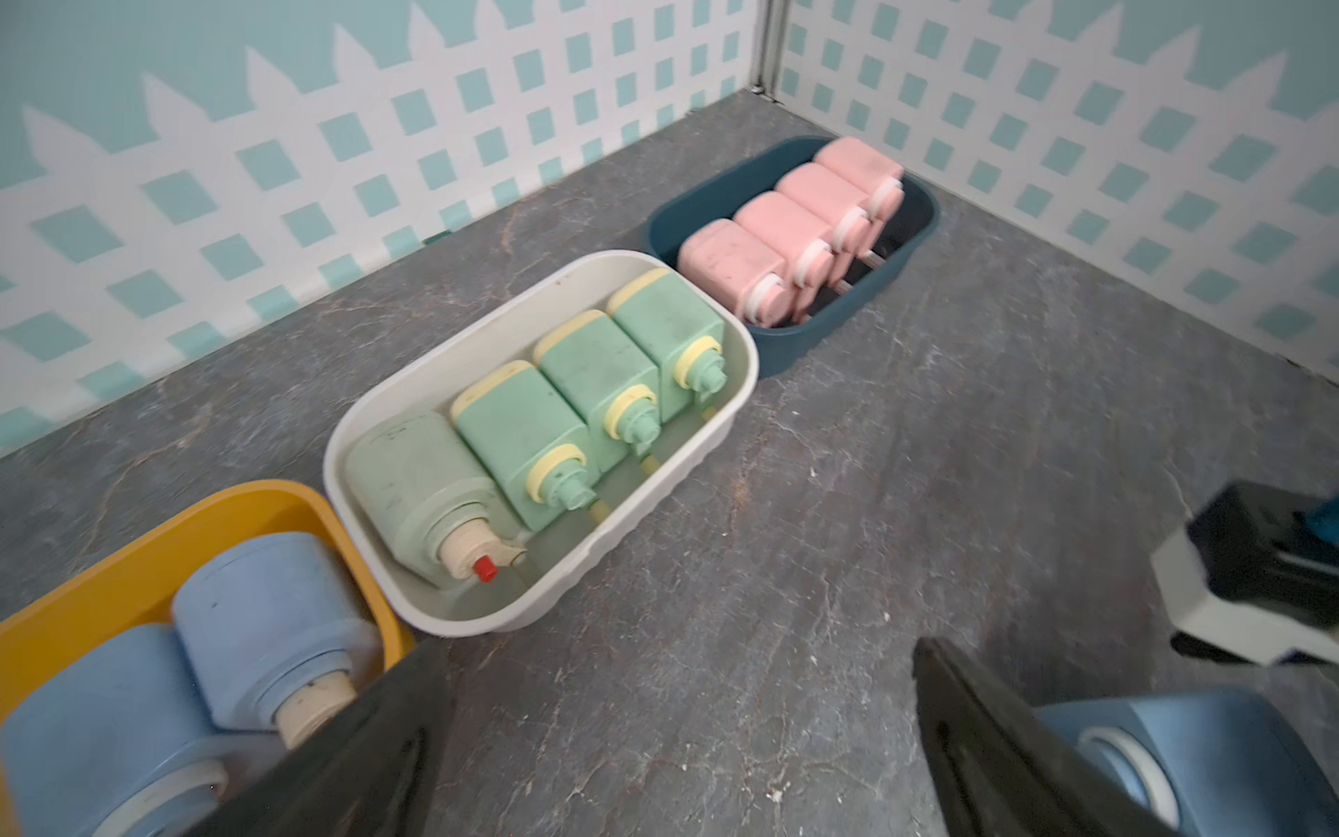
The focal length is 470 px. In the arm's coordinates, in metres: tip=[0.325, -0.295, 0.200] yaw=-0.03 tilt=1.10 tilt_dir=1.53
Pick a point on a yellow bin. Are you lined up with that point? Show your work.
Yellow bin: at (239, 507)
Going straight down, the gripper lands at: (673, 732)
Offset right in the picture ≈ -0.231 m
Offset up in the picture ≈ 0.091 m
Picture right, in the arm's axes = (cos(yaw), sin(yaw)) = (cos(-0.03), sin(-0.03)) = (1.000, -0.030)
Picture up, in the arm's axes = (-sin(yaw), cos(yaw)) = (0.030, 1.000)
Move = offset right × picture right + offset up × picture up = -0.231 × (1.000, -0.030) + 0.091 × (0.030, 1.000) = (-0.228, 0.098) m
Goal = tip + move = (0.325, -0.295) + (-0.228, 0.098) = (0.097, -0.197) m
Length of the move = √((-0.228)² + 0.098²) = 0.248 m
Lined up (within 0.02 m)? 0.248 ≥ 0.02, so no
